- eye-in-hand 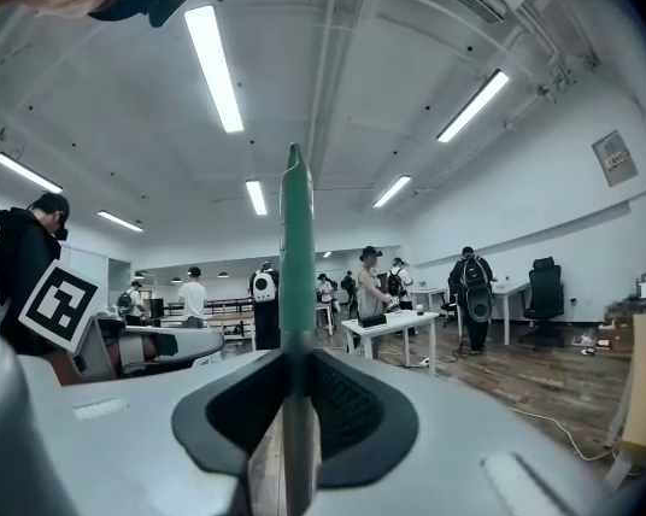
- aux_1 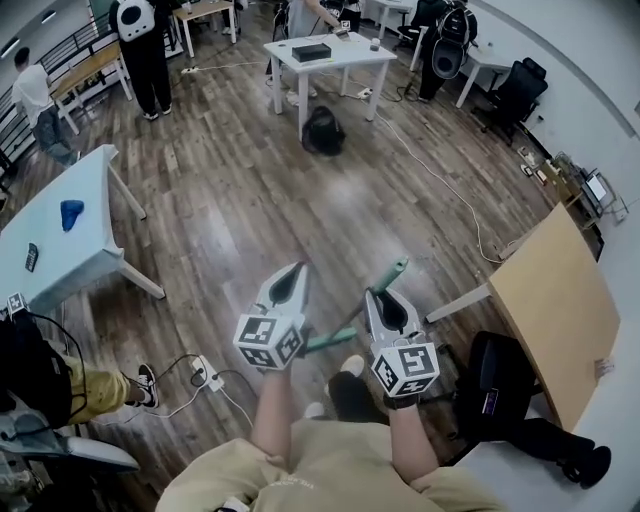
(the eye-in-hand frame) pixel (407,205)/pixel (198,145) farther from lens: Pixel (407,205).
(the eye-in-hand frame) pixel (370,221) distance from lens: 524 cm.
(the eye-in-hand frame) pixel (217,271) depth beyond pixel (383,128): 214 cm.
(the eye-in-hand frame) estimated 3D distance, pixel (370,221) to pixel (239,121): 439 cm.
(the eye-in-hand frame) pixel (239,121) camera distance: 143 cm.
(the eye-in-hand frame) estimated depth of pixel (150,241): 391 cm.
